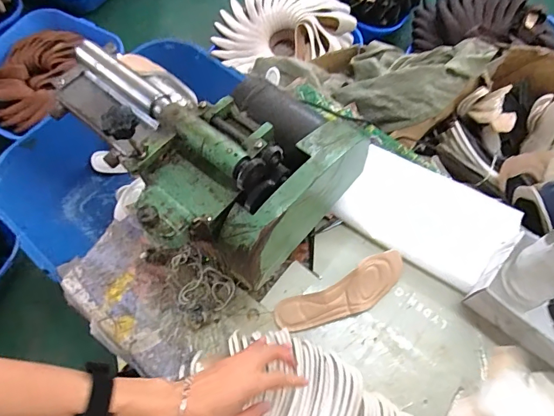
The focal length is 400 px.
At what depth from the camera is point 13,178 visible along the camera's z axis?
0.92 meters

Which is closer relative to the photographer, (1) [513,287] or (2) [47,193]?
(1) [513,287]

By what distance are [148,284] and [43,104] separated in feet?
4.07

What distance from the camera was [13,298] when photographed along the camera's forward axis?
4.508 feet

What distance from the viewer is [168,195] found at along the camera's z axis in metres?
0.50

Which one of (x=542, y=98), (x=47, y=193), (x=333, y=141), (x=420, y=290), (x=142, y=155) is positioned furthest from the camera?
(x=542, y=98)

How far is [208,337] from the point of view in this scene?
2.092 feet

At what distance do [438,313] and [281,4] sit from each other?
4.228ft

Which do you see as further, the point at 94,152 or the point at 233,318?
the point at 94,152

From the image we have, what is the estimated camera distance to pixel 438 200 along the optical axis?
29.05 inches

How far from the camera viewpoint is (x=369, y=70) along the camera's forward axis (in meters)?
1.17

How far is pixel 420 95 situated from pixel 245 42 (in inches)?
30.69

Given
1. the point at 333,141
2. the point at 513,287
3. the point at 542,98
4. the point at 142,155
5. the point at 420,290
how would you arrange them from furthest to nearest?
the point at 542,98, the point at 420,290, the point at 513,287, the point at 333,141, the point at 142,155

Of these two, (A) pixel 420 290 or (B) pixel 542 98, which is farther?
(B) pixel 542 98

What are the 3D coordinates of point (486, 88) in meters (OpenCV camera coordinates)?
(0.567, -0.322, 1.091)

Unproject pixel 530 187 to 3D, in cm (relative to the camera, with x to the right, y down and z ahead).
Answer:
(56.2, -4.6, 89.1)

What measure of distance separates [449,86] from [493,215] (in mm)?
407

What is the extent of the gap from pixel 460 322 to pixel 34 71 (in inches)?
73.90

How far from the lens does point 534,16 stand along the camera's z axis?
156.2 centimetres

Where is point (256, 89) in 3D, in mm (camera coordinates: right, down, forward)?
(-30, -178, 607)

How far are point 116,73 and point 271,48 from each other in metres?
1.10

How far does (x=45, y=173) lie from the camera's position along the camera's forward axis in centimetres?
99.1

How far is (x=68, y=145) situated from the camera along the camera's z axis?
1021mm
